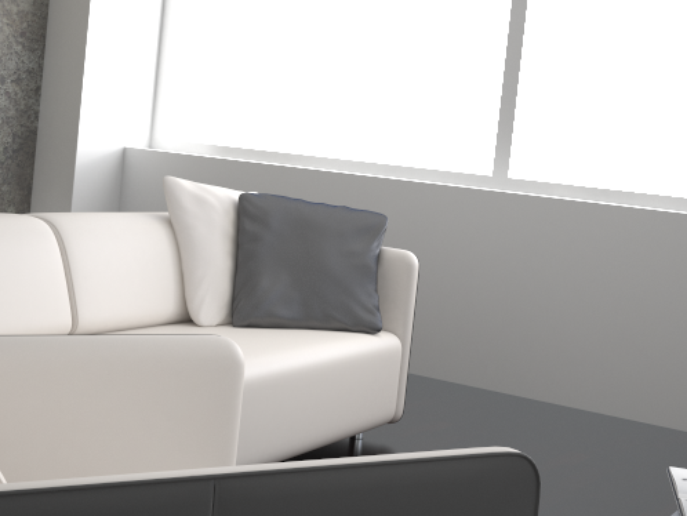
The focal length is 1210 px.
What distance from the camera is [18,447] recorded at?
6.08ft

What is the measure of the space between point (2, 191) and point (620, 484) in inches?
138

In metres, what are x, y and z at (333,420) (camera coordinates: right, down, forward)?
(-0.03, 0.50, 3.79)

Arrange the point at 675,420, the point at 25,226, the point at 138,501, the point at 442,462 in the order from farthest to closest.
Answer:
the point at 675,420, the point at 25,226, the point at 442,462, the point at 138,501

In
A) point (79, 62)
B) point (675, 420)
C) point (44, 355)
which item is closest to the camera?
point (44, 355)

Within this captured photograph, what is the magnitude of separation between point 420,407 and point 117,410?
2.99 metres

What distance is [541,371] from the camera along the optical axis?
17.1 feet

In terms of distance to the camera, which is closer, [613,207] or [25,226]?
[25,226]

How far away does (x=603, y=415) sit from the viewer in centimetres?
506

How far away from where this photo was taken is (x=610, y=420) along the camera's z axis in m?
4.99

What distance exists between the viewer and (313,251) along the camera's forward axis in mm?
4124

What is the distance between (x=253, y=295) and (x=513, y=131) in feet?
6.42

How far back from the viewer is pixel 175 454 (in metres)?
2.01

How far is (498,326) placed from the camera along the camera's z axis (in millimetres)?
5320

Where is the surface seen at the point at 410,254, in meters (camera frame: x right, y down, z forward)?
(0.23, -0.01, 4.20)

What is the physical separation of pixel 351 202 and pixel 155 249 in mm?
1909

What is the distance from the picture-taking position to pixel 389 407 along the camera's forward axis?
4.16 m

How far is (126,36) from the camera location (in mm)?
6269

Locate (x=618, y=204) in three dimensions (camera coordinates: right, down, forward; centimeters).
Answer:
(116, -22, 510)

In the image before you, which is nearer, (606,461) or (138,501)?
(138,501)

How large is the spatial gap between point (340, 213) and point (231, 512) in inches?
119

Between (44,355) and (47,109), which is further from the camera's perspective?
(47,109)

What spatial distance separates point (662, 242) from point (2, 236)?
276 cm
